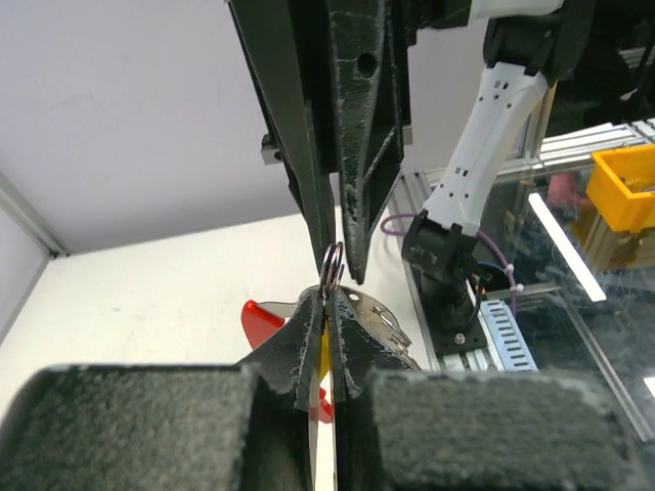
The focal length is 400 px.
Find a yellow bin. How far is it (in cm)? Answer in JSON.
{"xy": [612, 198], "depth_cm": 60.2}
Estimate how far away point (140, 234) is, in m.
0.864
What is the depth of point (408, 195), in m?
0.765
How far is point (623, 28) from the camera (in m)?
1.580
